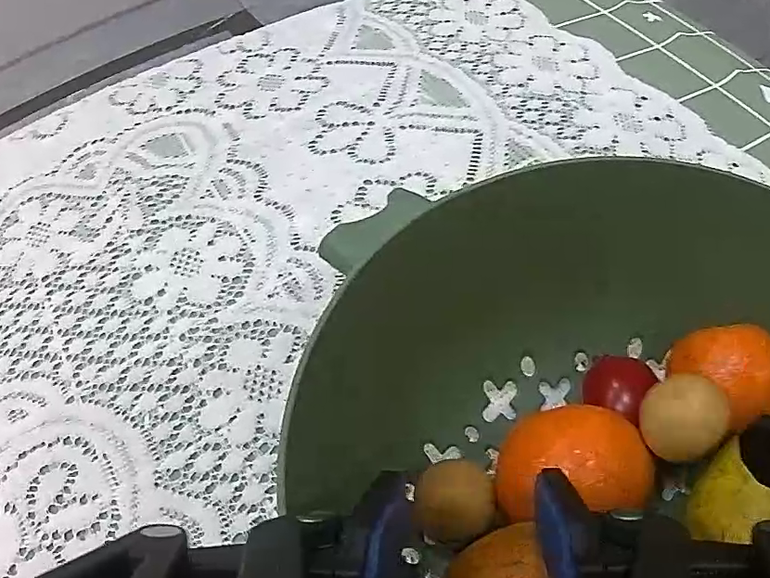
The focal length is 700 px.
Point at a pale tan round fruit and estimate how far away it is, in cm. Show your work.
Pixel: (686, 415)
Edges: (646, 445), (721, 391)
Apparent span = √((721 − 646)² + (445 − 391)²) = 92 px
Actual span ≈ 2.7 cm
Distance = focal length × actual span ÷ apparent span = 700 × 2.7 ÷ 92 = 20.5 cm
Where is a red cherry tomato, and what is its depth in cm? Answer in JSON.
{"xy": [619, 382], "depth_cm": 22.5}
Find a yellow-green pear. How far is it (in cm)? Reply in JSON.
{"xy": [730, 492], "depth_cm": 17.9}
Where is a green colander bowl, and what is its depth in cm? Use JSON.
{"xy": [466, 297], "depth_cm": 21.5}
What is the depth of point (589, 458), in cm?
18.8
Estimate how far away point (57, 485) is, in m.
0.217
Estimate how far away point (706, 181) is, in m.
0.210
